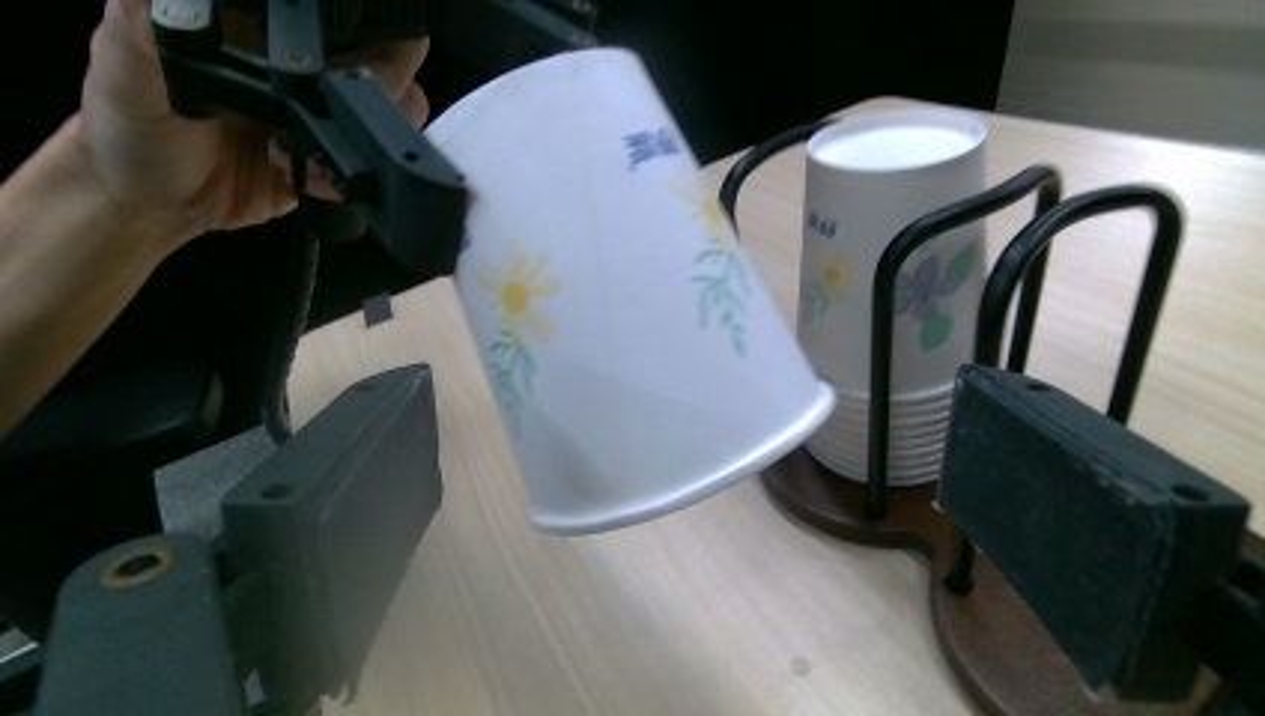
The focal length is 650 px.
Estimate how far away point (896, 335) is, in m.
0.210
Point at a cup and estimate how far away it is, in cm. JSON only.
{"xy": [660, 395], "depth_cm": 11.8}
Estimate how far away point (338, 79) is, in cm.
12.6
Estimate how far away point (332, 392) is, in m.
0.415
